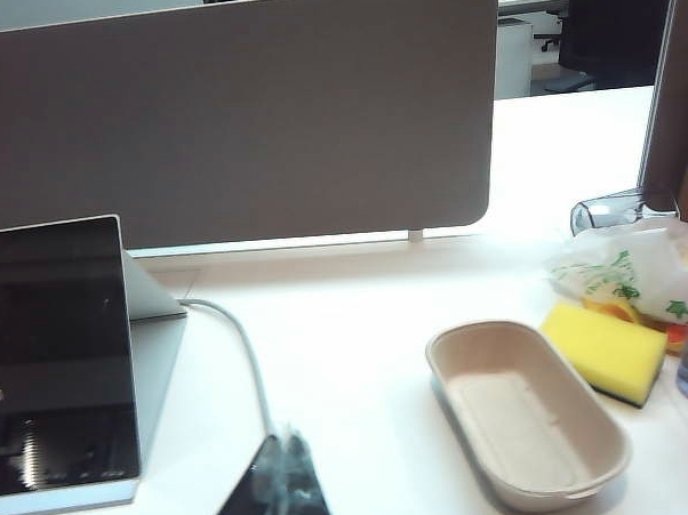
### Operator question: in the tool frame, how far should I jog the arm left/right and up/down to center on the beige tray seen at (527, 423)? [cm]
17.6 centimetres to the right and 28.9 centimetres down

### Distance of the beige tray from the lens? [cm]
45.4 centimetres

